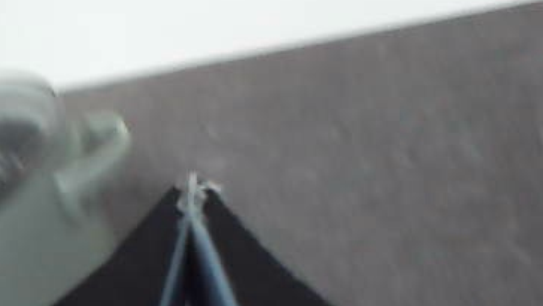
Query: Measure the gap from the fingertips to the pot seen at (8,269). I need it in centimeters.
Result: The fingertips are 22.0cm from the pot seen at (8,269).
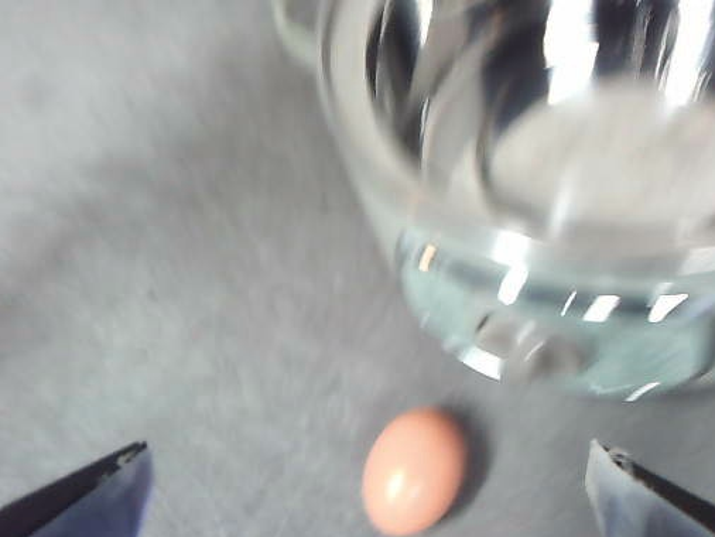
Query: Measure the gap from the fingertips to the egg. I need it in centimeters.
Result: The fingertips are 14.4cm from the egg.
